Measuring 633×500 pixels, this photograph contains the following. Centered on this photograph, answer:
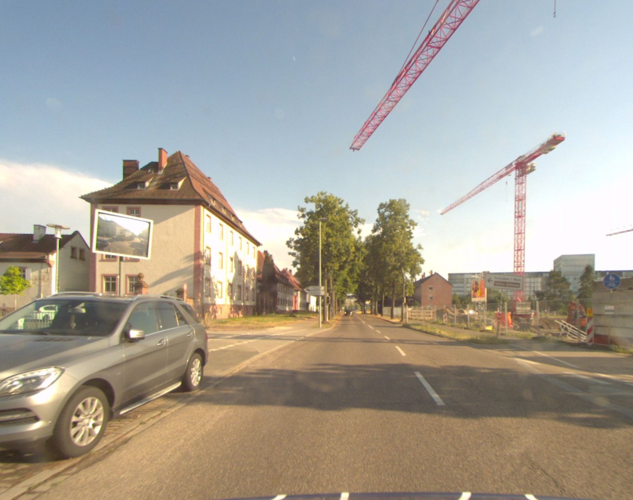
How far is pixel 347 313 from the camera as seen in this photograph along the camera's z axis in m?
75.5

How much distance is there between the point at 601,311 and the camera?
50.0 feet

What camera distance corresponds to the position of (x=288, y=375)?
8675 mm

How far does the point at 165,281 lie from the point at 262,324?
12.1 meters

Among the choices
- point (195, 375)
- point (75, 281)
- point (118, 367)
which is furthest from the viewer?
point (75, 281)

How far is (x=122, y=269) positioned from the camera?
3663cm

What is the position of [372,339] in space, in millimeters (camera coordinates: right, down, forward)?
(2831, 4405, 17213)

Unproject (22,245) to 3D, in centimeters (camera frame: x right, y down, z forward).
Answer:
(-2969, -16, 3983)

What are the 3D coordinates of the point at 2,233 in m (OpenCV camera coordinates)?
(-33.18, -1.41, 42.07)

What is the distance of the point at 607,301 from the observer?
14.9m

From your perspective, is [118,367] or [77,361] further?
[118,367]

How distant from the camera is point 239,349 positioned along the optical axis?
44.8ft

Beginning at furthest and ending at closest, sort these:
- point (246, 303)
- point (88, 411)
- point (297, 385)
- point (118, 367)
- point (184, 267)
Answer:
1. point (246, 303)
2. point (184, 267)
3. point (297, 385)
4. point (118, 367)
5. point (88, 411)

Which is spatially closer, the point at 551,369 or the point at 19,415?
the point at 19,415

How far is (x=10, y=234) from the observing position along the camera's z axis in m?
41.7

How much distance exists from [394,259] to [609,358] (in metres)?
32.6

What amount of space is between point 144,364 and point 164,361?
59 centimetres

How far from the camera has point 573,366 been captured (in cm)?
937

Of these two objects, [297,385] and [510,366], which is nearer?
[297,385]

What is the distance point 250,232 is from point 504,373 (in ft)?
173

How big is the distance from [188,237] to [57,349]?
33.7 metres

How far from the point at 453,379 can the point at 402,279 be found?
35.3 metres

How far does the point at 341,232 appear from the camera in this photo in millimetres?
36321
